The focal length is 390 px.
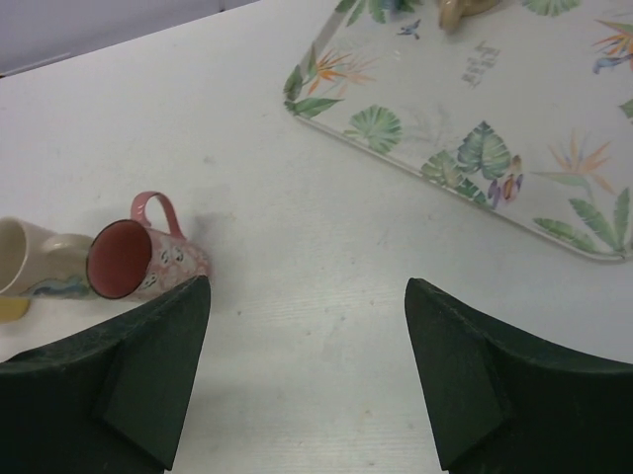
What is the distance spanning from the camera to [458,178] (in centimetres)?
43.7

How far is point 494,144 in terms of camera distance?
43.3cm

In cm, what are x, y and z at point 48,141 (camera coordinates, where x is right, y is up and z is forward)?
(-43.8, 15.5, 63.5)

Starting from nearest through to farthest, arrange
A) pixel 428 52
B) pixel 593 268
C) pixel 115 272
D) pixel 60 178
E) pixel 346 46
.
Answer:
pixel 593 268 → pixel 115 272 → pixel 428 52 → pixel 346 46 → pixel 60 178

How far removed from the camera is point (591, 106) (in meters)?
0.413

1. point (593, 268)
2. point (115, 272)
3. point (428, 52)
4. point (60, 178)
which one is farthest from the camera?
point (60, 178)

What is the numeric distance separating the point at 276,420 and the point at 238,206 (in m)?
0.260

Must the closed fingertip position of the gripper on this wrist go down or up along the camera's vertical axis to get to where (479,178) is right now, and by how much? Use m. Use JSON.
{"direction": "up", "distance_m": 0.083}

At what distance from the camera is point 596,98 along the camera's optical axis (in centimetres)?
41.4

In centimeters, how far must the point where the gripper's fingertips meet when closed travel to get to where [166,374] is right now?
6.1

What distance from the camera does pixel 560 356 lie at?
0.073 m

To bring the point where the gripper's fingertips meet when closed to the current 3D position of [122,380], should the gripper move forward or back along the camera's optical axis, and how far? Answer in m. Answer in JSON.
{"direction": "back", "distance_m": 0.069}

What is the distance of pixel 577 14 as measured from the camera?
44.2cm

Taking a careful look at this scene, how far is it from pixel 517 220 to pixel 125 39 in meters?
0.664

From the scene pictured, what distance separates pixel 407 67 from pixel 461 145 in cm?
12.7

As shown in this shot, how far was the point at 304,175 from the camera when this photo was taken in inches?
19.40

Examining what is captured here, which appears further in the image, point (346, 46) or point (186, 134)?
point (186, 134)

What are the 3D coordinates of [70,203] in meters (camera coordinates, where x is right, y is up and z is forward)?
(-0.373, 0.049, 0.589)

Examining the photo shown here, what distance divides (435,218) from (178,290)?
362 millimetres

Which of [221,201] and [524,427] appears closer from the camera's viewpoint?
[524,427]

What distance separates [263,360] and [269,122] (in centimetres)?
30.7

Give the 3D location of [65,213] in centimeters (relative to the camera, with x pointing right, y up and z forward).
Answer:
(-37.9, 3.3, 58.8)

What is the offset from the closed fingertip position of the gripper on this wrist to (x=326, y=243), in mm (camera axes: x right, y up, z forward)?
(17, 10, 313)

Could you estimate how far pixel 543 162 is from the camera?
41.4cm

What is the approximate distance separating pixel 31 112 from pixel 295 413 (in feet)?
2.189

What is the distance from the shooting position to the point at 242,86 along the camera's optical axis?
55.3cm

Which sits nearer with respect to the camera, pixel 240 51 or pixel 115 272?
pixel 115 272
